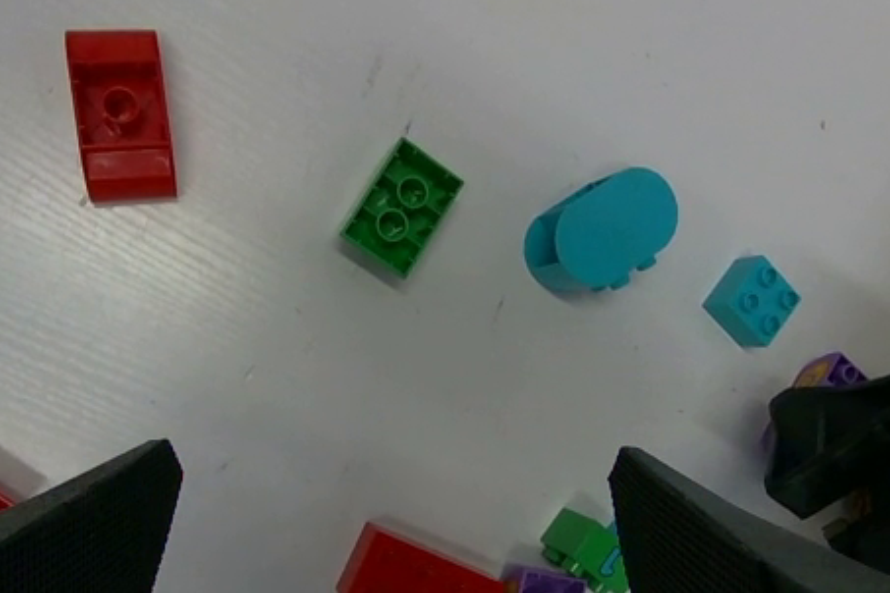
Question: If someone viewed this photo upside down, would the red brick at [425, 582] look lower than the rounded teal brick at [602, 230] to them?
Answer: no

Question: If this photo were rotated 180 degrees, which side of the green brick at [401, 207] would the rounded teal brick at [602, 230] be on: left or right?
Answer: left

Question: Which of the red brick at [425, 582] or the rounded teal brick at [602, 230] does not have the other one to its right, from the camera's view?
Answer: the rounded teal brick

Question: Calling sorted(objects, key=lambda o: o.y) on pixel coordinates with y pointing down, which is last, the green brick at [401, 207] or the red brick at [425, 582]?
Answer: the red brick

